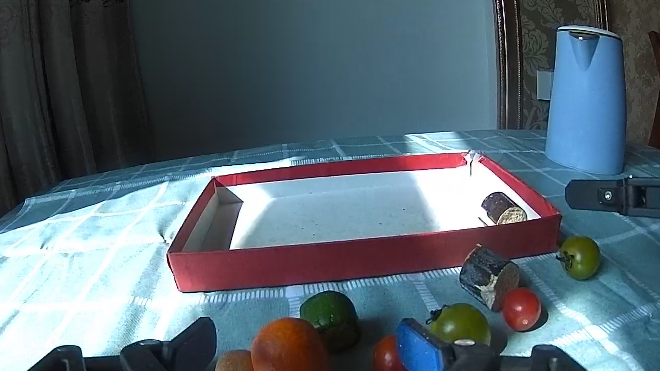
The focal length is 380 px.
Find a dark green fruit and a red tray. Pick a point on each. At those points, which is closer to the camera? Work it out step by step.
Dark green fruit: pixel (331, 319), depth: about 19.6 cm
Red tray: pixel (343, 261), depth: about 26.0 cm
Depths: 19.6 < 26.0
Closer to the camera: dark green fruit
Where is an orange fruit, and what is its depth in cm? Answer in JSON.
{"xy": [290, 362], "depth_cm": 15.6}
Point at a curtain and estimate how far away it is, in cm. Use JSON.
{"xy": [15, 64], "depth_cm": 62.8}
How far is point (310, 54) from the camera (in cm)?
110.7
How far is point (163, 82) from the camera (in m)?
1.205
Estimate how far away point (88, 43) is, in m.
0.946
